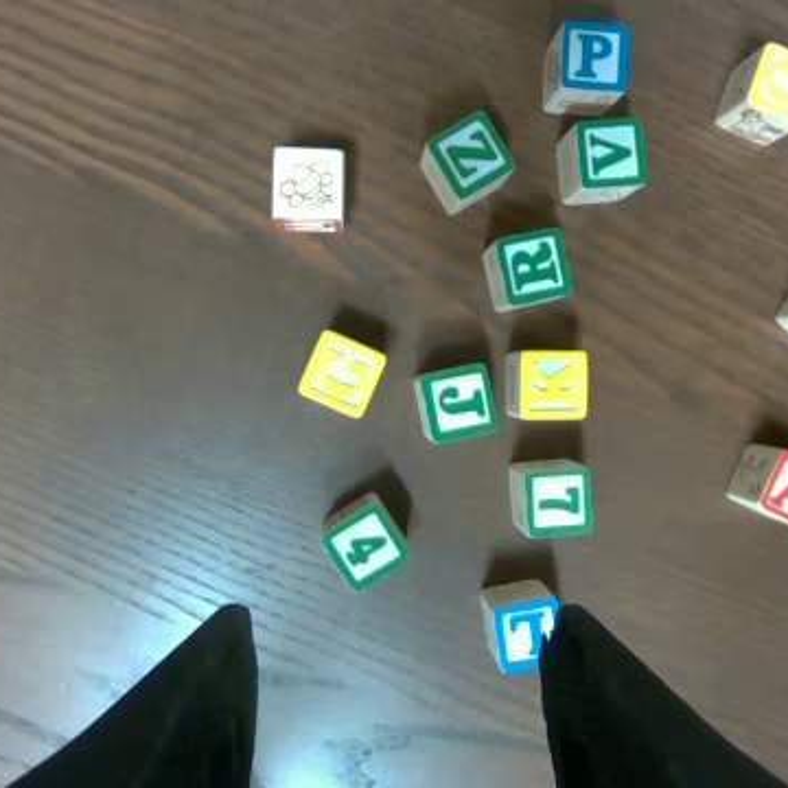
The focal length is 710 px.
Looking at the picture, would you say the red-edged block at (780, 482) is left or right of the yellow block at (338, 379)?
Right

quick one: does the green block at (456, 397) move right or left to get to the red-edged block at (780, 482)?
Right

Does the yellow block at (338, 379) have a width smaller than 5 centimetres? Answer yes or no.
Yes

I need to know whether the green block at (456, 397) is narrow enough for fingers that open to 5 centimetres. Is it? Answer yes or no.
Yes

